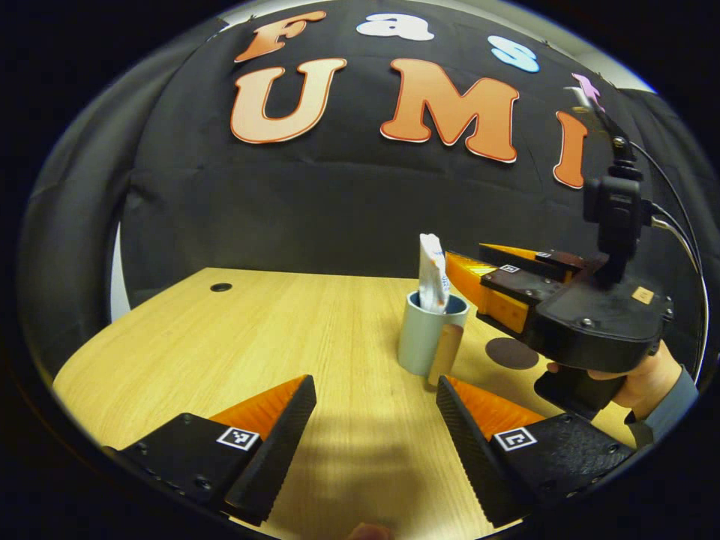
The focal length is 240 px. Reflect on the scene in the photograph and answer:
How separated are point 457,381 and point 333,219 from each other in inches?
21.77

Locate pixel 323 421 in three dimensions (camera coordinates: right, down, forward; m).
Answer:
(-0.044, 0.191, 0.216)

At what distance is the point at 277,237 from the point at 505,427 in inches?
25.98

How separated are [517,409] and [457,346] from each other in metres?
0.163

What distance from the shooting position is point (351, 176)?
0.562 metres

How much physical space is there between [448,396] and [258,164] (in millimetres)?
666

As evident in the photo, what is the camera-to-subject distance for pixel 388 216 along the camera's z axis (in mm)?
611

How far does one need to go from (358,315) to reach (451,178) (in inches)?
18.09

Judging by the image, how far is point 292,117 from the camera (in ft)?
1.586

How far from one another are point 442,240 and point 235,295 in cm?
56.7

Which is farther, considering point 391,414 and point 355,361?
point 355,361

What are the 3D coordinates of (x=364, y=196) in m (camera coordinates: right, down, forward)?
(0.009, -0.214, 0.586)

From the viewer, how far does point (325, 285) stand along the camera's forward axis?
24.29 inches

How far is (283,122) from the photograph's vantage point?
0.489 meters

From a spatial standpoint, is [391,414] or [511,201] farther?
[511,201]

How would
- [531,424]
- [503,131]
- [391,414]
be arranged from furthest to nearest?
[503,131], [391,414], [531,424]

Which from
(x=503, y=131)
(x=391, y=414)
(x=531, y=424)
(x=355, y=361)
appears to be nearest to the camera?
(x=531, y=424)

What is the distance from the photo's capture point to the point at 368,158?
1.771 ft

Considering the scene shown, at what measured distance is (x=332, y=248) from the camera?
0.651 meters

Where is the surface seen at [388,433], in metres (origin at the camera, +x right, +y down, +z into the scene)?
(0.027, 0.201, 0.201)

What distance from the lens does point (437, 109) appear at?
18.44 inches

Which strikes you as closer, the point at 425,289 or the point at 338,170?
the point at 425,289

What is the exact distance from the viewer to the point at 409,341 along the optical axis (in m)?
0.302
